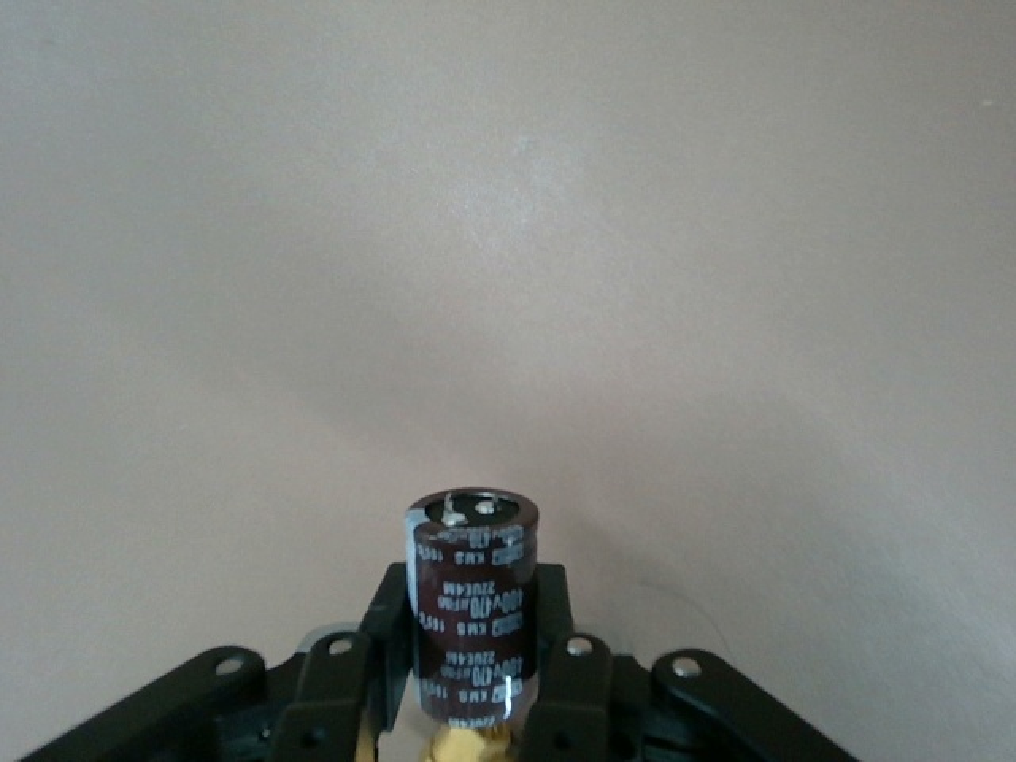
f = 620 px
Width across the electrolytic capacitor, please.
0.03 metres
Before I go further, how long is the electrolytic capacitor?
0.05 metres
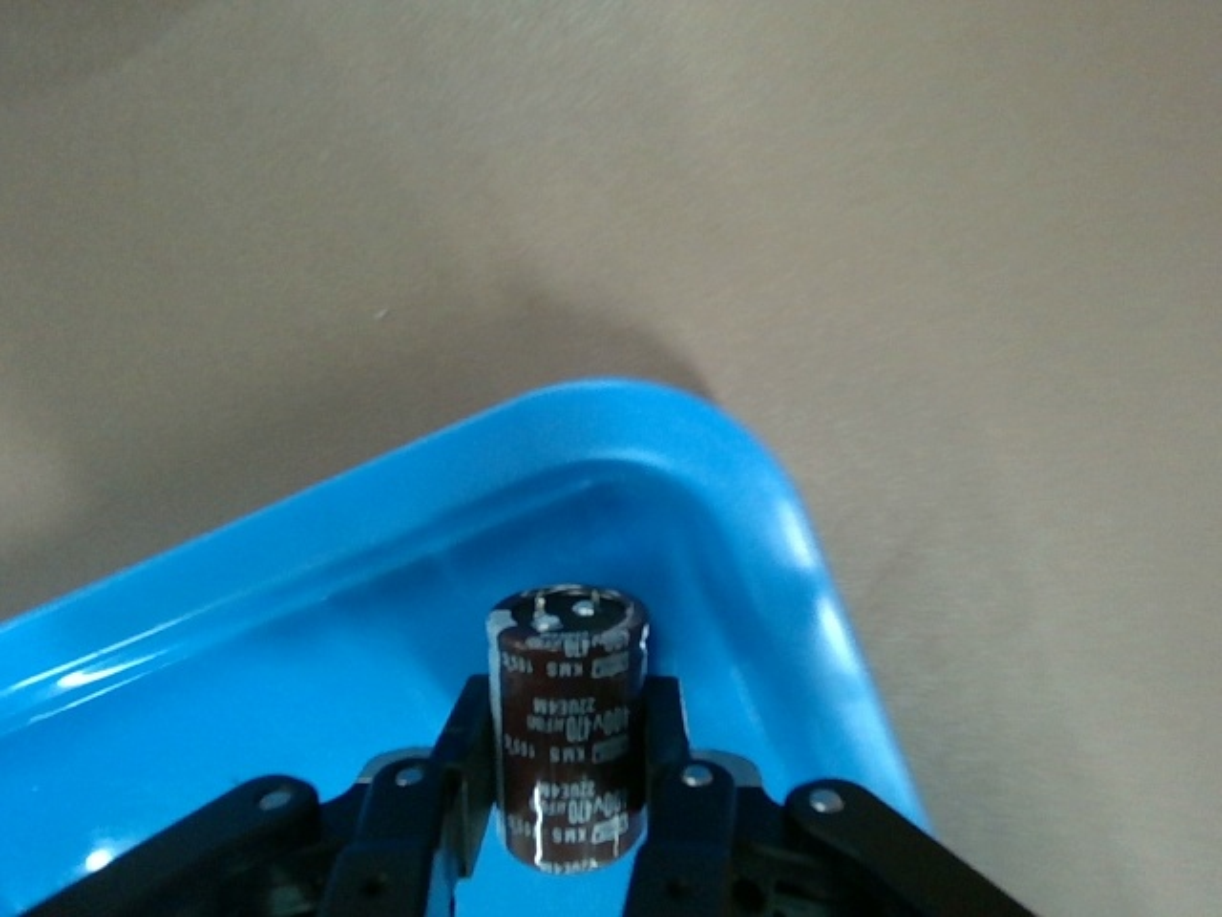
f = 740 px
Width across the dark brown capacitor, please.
0.03 metres
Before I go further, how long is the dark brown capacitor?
0.05 metres
